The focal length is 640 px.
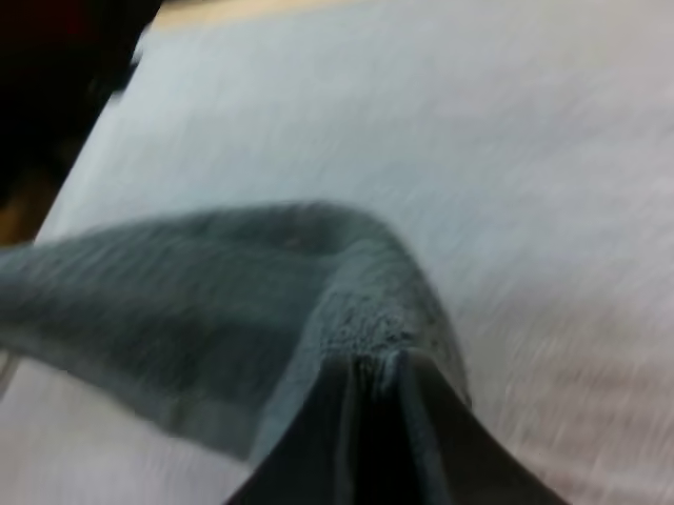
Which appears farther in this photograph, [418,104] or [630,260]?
[418,104]

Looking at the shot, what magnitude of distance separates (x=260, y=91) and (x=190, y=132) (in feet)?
0.298

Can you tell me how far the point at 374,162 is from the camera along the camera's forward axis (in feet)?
1.829

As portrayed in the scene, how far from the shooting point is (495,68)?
0.545 m

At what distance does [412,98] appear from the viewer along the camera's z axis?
0.572m

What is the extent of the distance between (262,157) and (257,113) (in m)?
0.063

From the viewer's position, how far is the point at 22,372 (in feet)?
2.085

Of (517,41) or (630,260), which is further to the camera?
(517,41)

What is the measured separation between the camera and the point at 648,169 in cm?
44.2

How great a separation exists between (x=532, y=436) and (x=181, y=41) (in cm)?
63.1

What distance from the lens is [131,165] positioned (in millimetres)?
718

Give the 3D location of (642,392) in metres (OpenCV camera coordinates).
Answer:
(0.175, 0.077, 0.379)

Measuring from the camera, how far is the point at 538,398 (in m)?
0.404

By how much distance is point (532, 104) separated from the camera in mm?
510

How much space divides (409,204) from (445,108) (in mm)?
96

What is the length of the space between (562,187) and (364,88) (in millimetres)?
227

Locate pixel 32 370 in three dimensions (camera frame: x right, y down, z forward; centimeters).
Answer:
(-30.5, 10.6, 63.1)

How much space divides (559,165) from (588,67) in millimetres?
91

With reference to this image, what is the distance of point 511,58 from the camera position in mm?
542

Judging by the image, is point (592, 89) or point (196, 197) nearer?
point (592, 89)

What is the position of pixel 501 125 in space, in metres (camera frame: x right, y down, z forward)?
(0.125, -0.109, 0.514)
